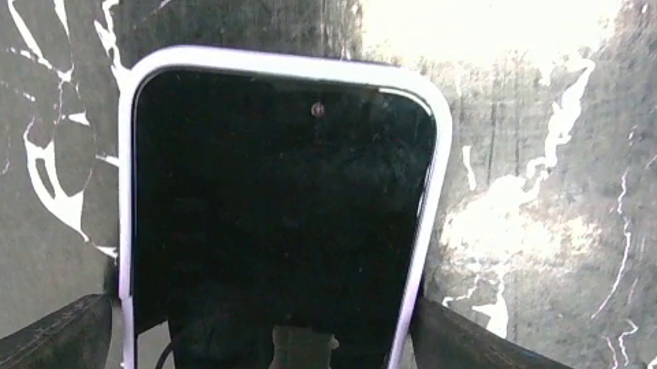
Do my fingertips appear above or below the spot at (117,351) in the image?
above
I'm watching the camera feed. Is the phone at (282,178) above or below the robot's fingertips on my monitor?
above
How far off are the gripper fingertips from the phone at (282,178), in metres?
0.041
